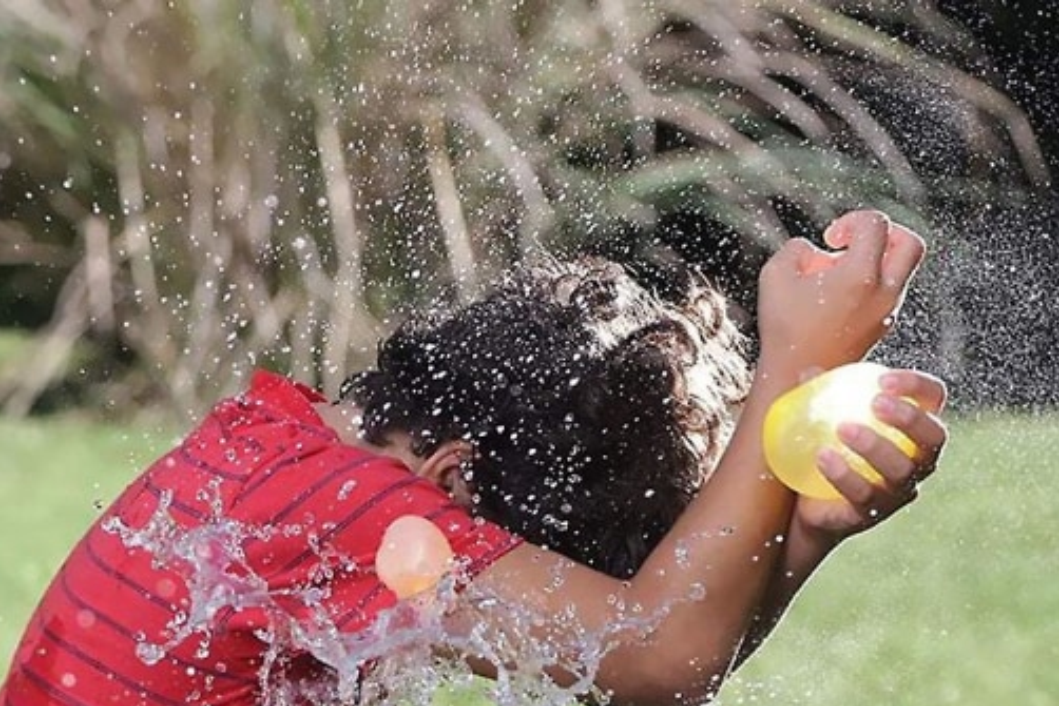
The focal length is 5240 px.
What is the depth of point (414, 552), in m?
4.437
